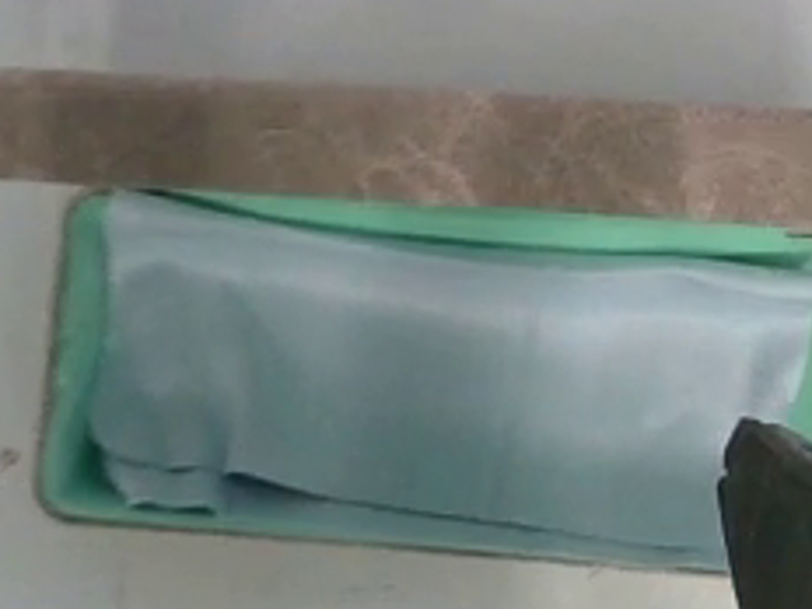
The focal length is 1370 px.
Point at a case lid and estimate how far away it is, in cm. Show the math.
Location: (803, 169)
Opposite edges: (492, 203), (498, 95)
Size in the image = sqrt((498 - 492)^2 + (203 - 95)^2) = 108 px
Real size: about 1.5 cm
Distance = focal length * real size / size in the image = 1370 * 1.5 / 108 = 19.0 cm
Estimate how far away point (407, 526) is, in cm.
26.5
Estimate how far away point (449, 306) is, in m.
0.27
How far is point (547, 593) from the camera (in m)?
0.27
